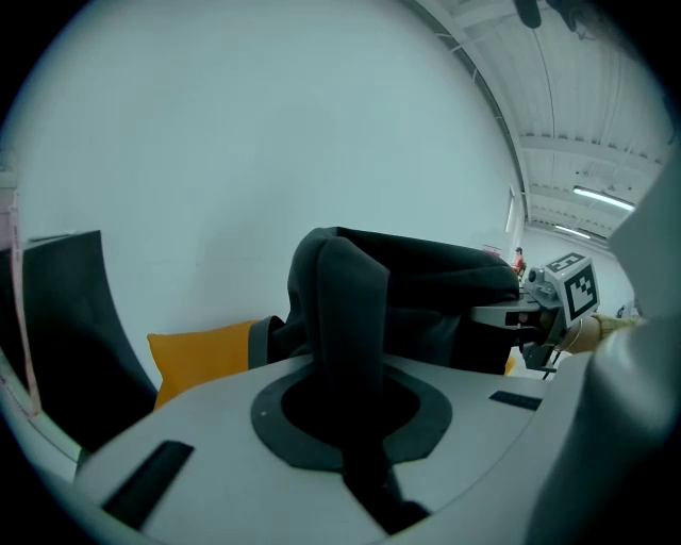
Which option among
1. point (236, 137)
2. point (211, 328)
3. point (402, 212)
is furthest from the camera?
point (402, 212)

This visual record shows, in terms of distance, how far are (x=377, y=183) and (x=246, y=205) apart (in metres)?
0.46

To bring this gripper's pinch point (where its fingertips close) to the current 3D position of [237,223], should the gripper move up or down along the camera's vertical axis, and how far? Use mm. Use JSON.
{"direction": "up", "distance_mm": 188}

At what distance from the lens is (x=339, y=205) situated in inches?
20.72

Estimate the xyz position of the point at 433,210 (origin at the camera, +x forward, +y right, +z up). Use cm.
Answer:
(76.6, 49.2, 32.6)

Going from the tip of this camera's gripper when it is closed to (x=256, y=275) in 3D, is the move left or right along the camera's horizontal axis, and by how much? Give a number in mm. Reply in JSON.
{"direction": "left", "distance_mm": 274}

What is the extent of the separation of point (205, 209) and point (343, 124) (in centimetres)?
50.2

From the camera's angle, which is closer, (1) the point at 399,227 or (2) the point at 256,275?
(2) the point at 256,275

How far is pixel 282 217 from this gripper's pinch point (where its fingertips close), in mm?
445

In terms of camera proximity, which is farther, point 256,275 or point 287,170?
point 256,275

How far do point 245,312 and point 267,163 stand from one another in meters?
0.47

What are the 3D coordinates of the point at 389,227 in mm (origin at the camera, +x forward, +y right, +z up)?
(657, 204, 186)

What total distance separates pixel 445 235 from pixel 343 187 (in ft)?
2.45

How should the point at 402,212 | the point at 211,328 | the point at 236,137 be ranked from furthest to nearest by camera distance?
the point at 402,212 > the point at 211,328 > the point at 236,137

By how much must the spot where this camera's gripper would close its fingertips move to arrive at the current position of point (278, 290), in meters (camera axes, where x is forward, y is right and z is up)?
(0.404, -0.222, -0.012)

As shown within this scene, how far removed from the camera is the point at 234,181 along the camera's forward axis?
356 mm

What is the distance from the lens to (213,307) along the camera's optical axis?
16.60 inches

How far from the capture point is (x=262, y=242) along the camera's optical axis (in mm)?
447

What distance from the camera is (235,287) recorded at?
44.4 centimetres

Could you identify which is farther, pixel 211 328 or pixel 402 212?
pixel 402 212

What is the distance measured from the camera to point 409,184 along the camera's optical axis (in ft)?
2.09

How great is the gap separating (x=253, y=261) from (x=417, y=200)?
0.74 meters

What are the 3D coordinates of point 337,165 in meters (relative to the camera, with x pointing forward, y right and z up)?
(0.475, -0.014, 0.348)

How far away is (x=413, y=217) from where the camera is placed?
707mm

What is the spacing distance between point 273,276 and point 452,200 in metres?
1.07

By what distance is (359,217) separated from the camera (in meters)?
0.57

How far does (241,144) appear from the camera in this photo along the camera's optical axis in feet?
1.07
